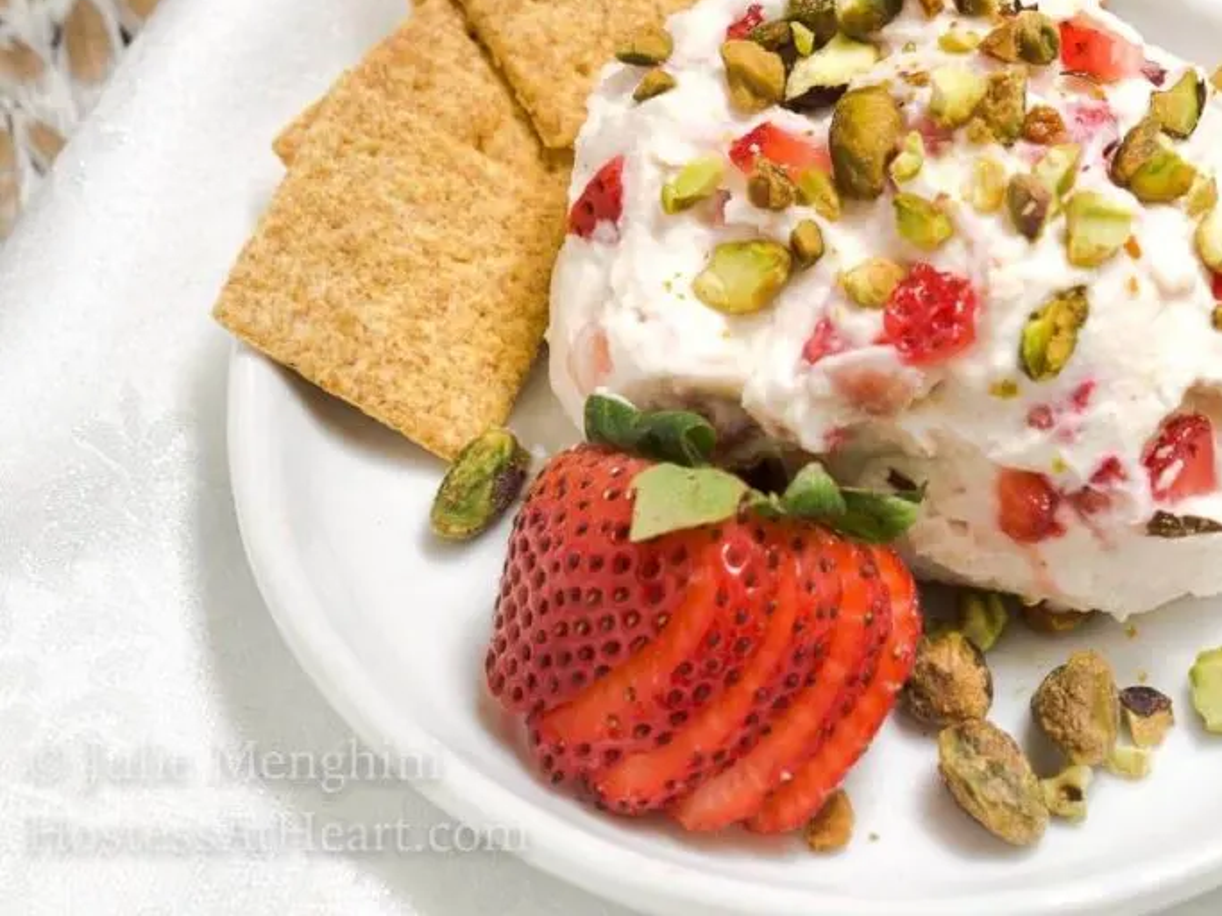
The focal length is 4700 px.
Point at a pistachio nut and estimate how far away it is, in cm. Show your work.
Location: (993, 780)
Opposite edges: (949, 727), (1036, 841)
Size in the image = √((1036 - 949)² + (841 - 727)²) = 143 px
Actual size ≈ 1.5 cm
Distance = focal length × actual size / size in the image = 4700 × 1.5 / 143 = 49.3 cm
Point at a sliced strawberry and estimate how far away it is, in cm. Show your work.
Location: (813, 700)
Opposite edges: (709, 832), (877, 568)
Size in the image = √((877 - 709)² + (832 - 568)²) = 313 px
Actual size ≈ 3.3 cm
Distance = focal length × actual size / size in the image = 4700 × 3.3 / 313 = 49.6 cm
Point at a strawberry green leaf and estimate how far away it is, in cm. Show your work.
Location: (682, 500)
Opposite edges: (632, 510), (746, 485)
Size in the image = √((746 - 632)² + (510 - 485)²) = 117 px
Actual size ≈ 1.2 cm
Distance = focal length × actual size / size in the image = 4700 × 1.2 / 117 = 48.2 cm
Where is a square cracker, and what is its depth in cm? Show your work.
Location: (405, 271)
Opposite edges: (324, 111), (482, 428)
Size in the image = √((482 - 324)² + (428 - 111)²) = 354 px
Actual size ≈ 4.1 cm
Distance = focal length × actual size / size in the image = 4700 × 4.1 / 354 = 54.4 cm
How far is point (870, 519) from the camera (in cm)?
49.7
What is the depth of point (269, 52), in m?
0.59
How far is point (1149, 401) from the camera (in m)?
0.51
